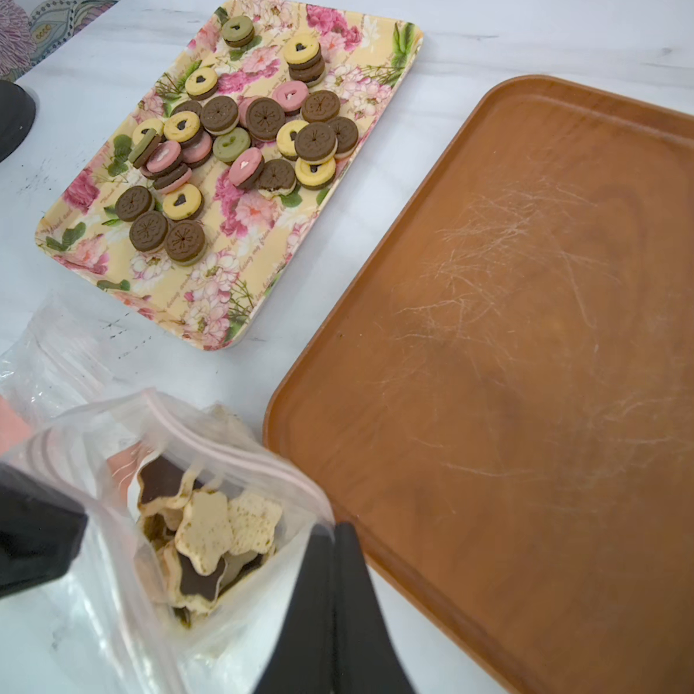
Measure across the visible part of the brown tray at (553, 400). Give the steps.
Physical size: about 31.2 cm
Edge pixels: (468, 650), (655, 106)
Apparent size = sqrt((655 - 468)^2 + (650 - 106)^2) = 575 px
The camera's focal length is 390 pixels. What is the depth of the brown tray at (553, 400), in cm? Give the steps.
Depth = focal length * physical size / apparent size = 390 * 31.2 / 575 = 21.2 cm
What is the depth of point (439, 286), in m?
0.242
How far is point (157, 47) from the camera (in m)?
0.404
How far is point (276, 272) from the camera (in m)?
0.271
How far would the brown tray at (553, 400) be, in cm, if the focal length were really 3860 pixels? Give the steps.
Depth = focal length * physical size / apparent size = 3860 * 31.2 / 575 = 209.4 cm
